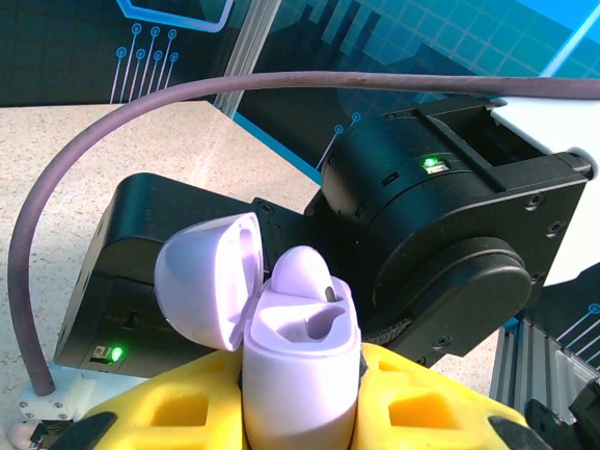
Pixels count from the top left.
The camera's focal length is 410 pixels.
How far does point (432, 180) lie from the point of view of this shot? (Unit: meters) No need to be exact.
0.12
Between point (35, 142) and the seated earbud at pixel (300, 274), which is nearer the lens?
seated earbud at pixel (300, 274)
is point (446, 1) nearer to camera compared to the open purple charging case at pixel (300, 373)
No.
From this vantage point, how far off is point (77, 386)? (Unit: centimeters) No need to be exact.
18
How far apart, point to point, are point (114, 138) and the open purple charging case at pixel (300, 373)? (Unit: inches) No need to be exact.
24
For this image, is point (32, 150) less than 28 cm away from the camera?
No.
